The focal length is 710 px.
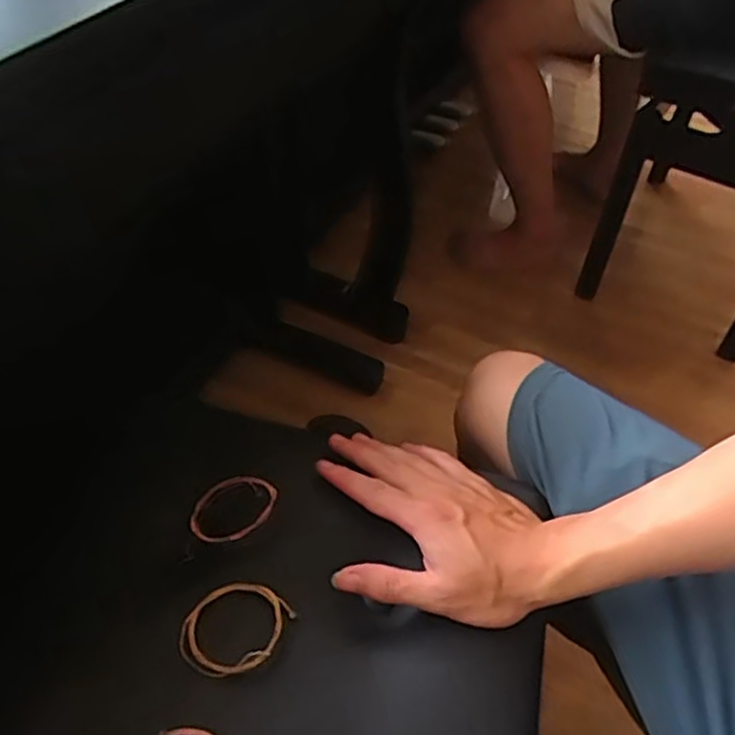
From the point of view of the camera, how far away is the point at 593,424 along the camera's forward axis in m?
0.535

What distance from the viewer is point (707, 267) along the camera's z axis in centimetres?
165.4

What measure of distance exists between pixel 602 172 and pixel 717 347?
63.4 centimetres

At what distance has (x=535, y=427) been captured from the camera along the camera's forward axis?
1.774 feet

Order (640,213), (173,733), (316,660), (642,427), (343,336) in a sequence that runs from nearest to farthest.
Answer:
(173,733)
(316,660)
(642,427)
(343,336)
(640,213)

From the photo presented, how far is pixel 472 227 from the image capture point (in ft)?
5.320

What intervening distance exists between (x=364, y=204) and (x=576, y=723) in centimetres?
96.9

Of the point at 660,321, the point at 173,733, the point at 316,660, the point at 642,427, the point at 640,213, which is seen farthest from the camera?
the point at 640,213

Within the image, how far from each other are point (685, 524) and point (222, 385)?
0.935m

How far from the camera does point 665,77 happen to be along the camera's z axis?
1181 millimetres

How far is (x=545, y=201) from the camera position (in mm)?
1580

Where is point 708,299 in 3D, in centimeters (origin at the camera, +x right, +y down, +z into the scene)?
(75.5, -15.1, 157.2)

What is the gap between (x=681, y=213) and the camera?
1855 mm

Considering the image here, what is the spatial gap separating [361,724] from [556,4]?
3.888 feet

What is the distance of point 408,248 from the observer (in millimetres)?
1466

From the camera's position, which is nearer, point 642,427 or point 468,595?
point 468,595

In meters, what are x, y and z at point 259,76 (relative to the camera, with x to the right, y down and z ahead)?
(-0.099, -0.266, 0.650)

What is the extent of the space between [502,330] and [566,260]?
0.292 metres

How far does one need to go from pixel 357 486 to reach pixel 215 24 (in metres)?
0.362

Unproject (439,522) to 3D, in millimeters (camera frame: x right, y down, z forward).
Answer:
(45, 96, 442)

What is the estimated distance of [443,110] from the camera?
6.731 feet

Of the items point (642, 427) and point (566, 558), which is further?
point (642, 427)

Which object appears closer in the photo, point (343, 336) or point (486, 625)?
point (486, 625)
